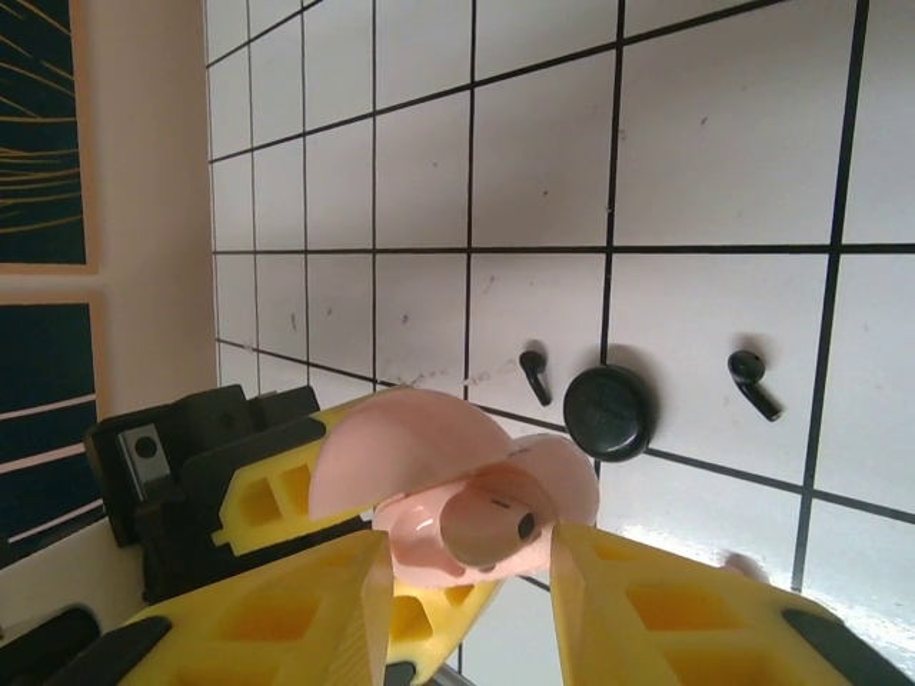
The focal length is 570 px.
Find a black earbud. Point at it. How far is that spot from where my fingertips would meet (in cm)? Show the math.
Where the fingertips would meet: at (469, 557), depth ≈ 9.3 cm
Black earbud: at (745, 365), depth ≈ 23.9 cm
Forward = object depth - fingertip depth = 23.9 - 9.3 = 14.6 cm
Right of the fingertips ≈ 12.1 cm
Down from the fingertips ≈ -2.7 cm
Total distance = √(forward² + right² + down²) = √(14.6² + 12.1² + (-2.7)²) = 19.2 cm
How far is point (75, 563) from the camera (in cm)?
14.0
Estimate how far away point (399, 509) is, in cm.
11.4
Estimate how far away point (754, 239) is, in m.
0.240
